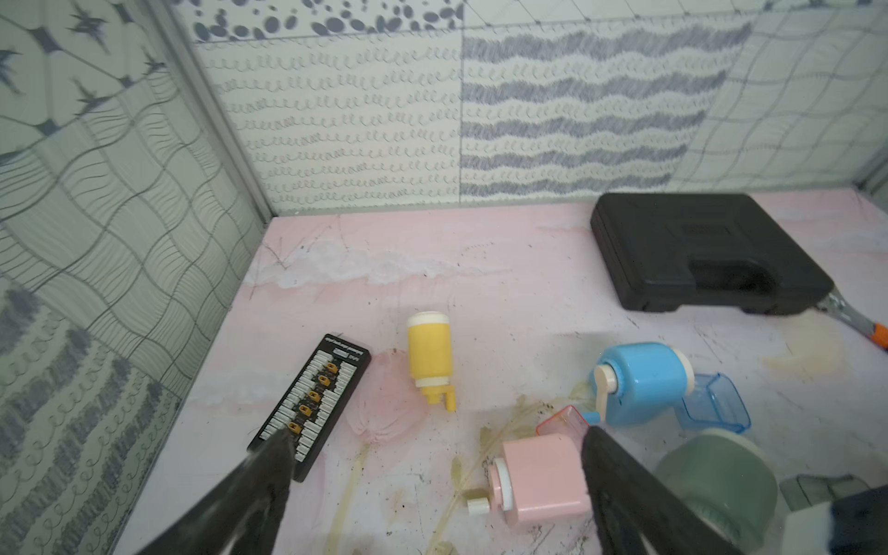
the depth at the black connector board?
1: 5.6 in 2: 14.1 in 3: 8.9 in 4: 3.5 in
2: 14.1 in
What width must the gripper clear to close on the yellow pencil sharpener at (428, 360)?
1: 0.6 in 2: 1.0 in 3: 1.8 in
3: 1.8 in
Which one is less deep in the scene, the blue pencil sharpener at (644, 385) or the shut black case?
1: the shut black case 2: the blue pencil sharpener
2: the blue pencil sharpener
